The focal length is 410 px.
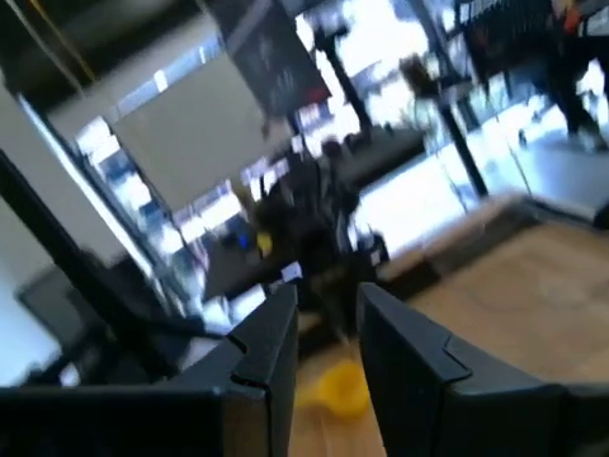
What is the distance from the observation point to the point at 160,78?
3.071m

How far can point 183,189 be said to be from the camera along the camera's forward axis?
2798 mm

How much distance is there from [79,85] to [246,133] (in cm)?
143.7

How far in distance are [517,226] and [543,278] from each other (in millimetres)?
171

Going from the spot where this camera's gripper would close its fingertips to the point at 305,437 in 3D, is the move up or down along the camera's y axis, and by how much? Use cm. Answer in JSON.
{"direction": "down", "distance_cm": 28.0}

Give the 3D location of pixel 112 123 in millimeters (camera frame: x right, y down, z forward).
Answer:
(-1454, -791, 3049)

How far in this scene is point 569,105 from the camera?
2730 millimetres

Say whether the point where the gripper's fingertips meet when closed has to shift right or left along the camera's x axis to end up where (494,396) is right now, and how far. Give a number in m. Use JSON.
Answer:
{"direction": "right", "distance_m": 0.017}

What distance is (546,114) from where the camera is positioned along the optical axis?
2.783m

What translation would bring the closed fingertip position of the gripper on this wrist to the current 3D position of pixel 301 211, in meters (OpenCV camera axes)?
(-0.013, -0.044, 0.503)

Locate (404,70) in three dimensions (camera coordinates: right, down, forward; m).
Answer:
(0.660, -1.051, 2.748)

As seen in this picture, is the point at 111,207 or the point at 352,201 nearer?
the point at 352,201

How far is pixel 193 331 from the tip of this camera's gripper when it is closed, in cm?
65.3

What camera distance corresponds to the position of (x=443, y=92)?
107.78 inches

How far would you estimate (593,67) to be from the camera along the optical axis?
2618 mm

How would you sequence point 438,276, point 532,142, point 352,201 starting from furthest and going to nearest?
point 532,142 → point 352,201 → point 438,276

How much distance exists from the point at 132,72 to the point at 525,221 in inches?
121.70

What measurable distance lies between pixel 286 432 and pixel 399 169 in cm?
106.2

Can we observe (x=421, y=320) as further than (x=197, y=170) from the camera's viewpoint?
No

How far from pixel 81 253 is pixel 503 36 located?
2.833 meters

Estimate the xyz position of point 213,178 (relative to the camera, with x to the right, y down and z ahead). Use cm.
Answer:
(-61.4, -33.8, 276.0)

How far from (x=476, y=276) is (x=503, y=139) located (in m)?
2.511

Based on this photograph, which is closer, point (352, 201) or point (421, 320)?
point (421, 320)

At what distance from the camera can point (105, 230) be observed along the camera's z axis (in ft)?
10.238

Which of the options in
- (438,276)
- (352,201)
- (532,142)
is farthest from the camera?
(532,142)

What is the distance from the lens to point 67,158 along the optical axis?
304.9cm

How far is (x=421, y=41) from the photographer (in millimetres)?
2710
